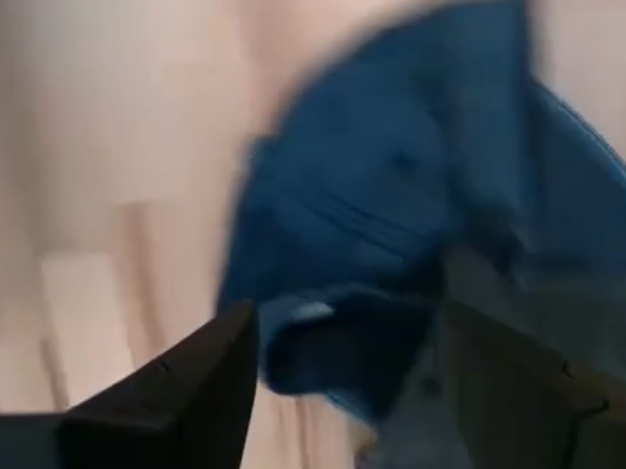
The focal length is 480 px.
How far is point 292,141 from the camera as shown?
0.233 meters

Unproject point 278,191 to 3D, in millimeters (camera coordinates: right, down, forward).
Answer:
(-17, -21, 240)

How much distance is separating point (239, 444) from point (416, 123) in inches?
6.90

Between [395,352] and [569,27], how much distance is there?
0.179 metres

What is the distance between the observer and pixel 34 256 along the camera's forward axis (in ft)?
0.859

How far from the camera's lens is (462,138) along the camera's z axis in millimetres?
219

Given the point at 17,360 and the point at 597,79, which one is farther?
the point at 17,360

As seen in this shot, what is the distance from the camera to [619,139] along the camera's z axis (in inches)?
9.80

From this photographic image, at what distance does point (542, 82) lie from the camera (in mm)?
241

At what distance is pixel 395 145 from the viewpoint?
8.99 inches

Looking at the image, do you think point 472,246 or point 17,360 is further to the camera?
point 17,360

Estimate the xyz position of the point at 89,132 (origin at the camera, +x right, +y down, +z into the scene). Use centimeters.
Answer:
(-11.6, -5.3, 24.5)

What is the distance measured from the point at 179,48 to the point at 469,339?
0.684ft

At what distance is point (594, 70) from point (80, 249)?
284mm

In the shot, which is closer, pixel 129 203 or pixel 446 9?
pixel 446 9

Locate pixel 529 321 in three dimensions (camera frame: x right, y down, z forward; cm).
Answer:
(10.2, 4.1, 22.7)

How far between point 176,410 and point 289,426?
0.249m

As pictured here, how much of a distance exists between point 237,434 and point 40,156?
0.725ft

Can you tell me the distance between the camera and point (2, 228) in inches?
10.14

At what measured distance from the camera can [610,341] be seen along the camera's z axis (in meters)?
0.226

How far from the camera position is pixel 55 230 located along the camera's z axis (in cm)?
25.8
